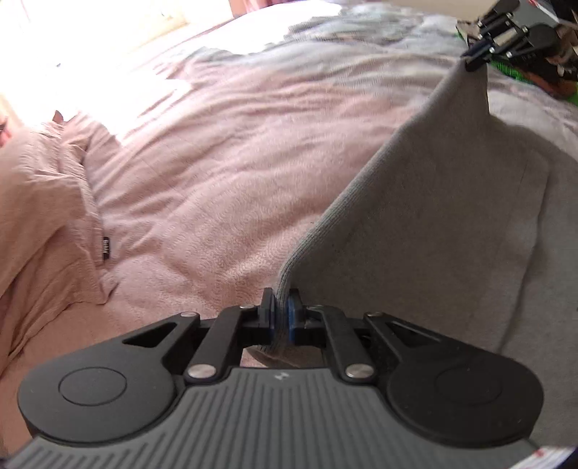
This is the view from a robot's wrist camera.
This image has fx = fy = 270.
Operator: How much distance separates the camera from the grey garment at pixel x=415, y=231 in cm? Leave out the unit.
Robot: 18.7
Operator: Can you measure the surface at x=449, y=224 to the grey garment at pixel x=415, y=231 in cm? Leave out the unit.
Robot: 4.3
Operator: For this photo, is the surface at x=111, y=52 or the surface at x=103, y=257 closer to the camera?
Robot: surface at x=103, y=257
